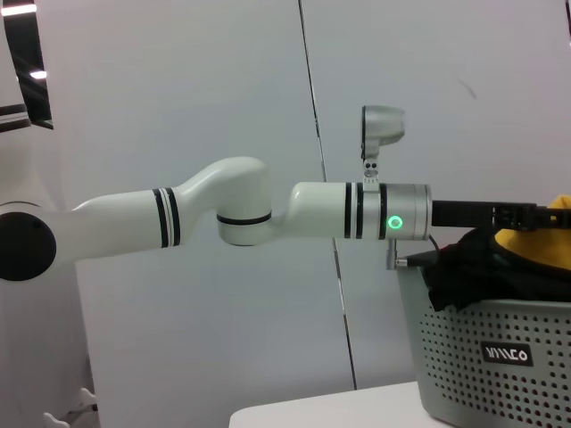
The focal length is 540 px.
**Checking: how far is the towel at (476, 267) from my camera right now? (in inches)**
22.1

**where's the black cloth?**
it's in the grey basket, hanging a bit over the edge.

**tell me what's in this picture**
a white robot arm reaches across to a grey basket with holes in it, which holds black and yellow cloth and sits on a white surface.

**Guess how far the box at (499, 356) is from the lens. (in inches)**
21.5

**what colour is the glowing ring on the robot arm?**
the glowing ring is green.

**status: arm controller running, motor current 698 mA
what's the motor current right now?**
698 mA

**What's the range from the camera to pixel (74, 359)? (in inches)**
85.3

